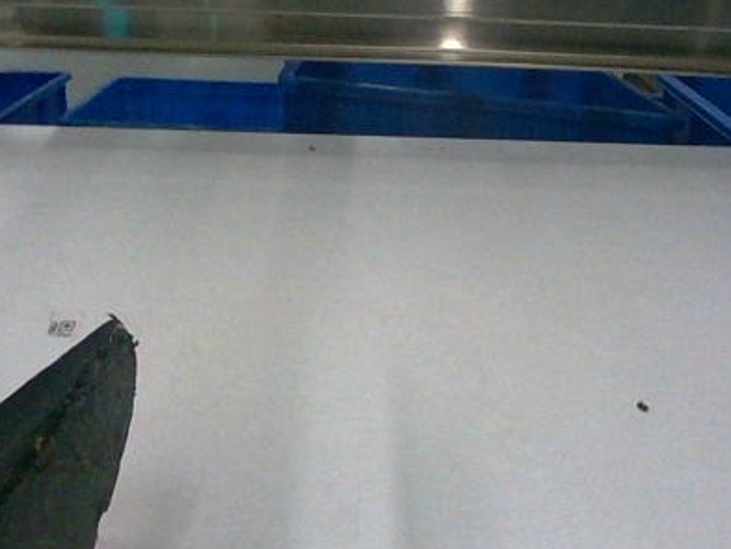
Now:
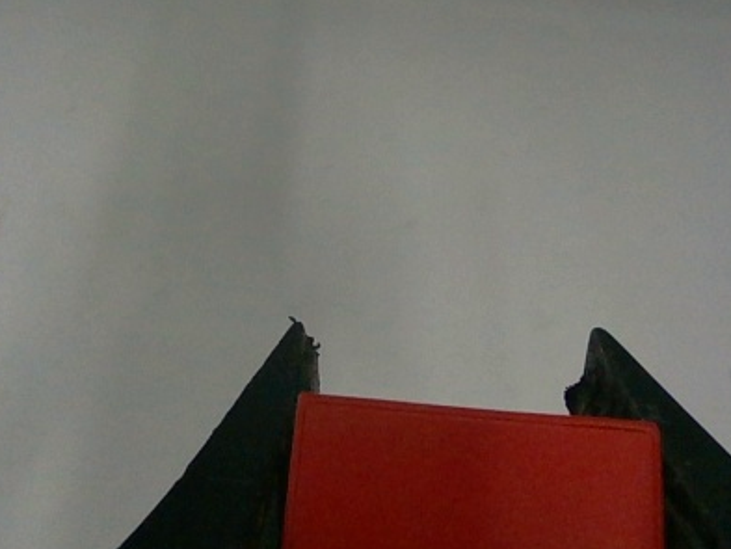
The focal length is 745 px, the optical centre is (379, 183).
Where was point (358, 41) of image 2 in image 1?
[343, 213]
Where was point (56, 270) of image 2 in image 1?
hidden
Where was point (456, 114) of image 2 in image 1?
[417, 254]
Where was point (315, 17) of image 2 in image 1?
[312, 200]
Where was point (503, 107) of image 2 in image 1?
[452, 249]
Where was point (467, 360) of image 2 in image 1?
[428, 401]
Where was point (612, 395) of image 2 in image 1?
on the gripper
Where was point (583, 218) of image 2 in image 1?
[514, 314]
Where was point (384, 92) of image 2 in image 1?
[363, 243]
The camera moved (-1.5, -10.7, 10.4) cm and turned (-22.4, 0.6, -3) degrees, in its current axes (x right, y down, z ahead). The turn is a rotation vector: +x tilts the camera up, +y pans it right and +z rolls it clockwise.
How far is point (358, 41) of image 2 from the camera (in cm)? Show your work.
Same point in image 1: (343, 213)
Lens distortion: small
Without the rotation = (343, 213) rotated by (22.4, -0.6, 3) degrees = (339, -92)
Disparity in y = -92 − 41 = -133 px
Pixels from centre = -92 − 183 = -275 px
Depth = (focal length × move down − pixels from centre × move ahead) ÷ disparity = (745 × (-10.7) − (-275) × 10.4) ÷ (-133) = (-7971.5 − (-2860)) ÷ (-133) = -5111.5 ÷ (-133) = 38.4 cm
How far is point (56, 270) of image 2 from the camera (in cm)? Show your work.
Same point in image 1: hidden, so can't triangulate
Depth ≈ 29.0 cm
